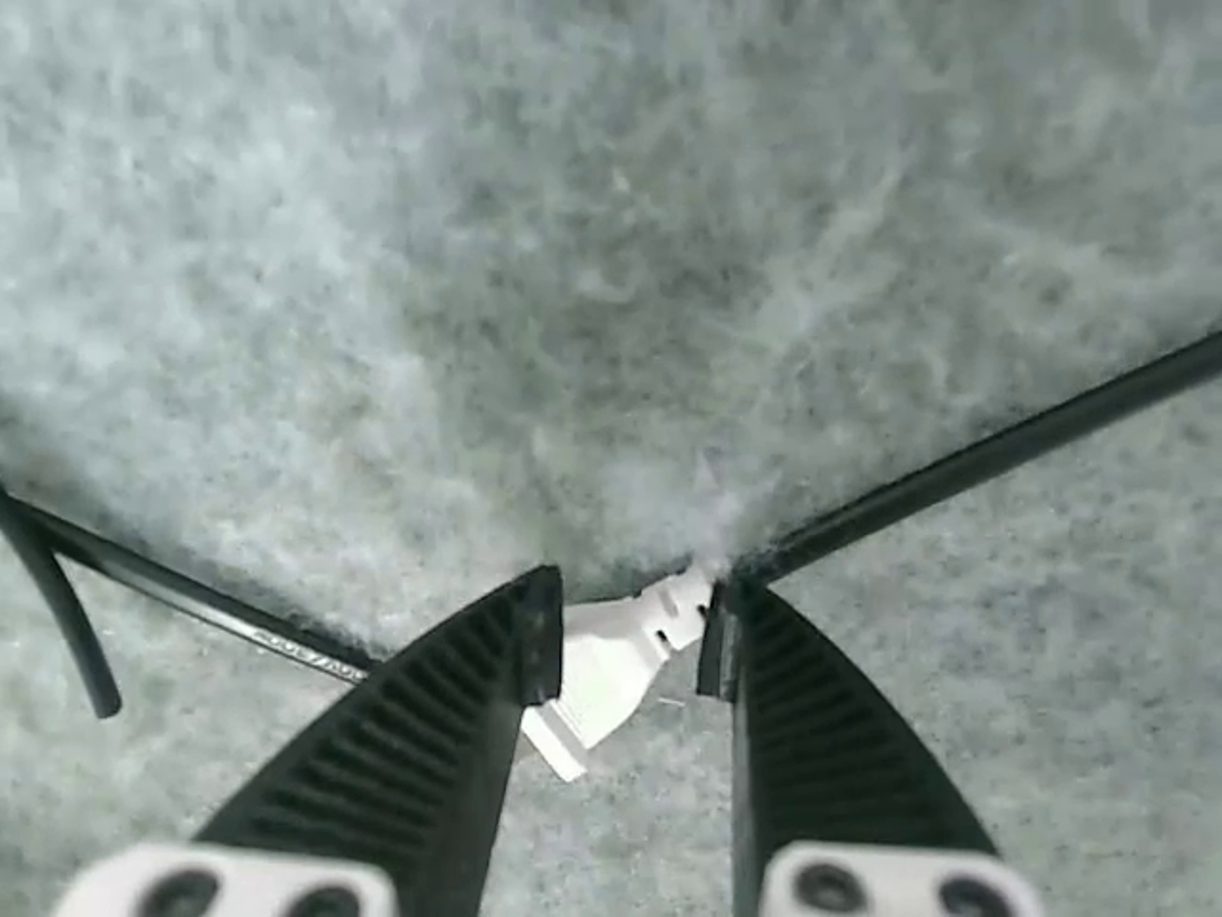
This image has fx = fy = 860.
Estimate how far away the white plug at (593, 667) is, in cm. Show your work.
True size ≈ 3.3 cm
Edges: (531, 741), (672, 576)
Apparent size = √((672 - 531)² + (741 - 576)²) = 217 px
Distance from the camera = focal length · true size / apparent size = 860 · 3.3 / 217 = 13.1 cm
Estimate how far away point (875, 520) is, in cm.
12.2
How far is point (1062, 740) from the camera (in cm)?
13.9
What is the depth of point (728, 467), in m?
0.12
